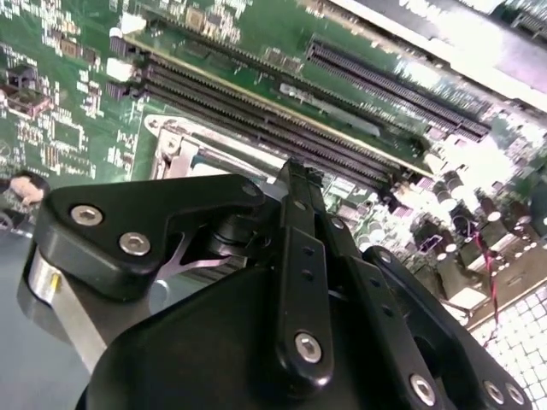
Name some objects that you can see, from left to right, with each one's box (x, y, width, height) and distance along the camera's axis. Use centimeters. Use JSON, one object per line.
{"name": "green motherboard", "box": [0, 0, 547, 250], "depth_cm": 15.1}
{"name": "silver metal bar", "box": [329, 0, 218, 111], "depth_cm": 7.9}
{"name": "white mesh panel", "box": [473, 285, 74, 125], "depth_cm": 16.7}
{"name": "red wire", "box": [474, 232, 25, 116], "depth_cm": 18.8}

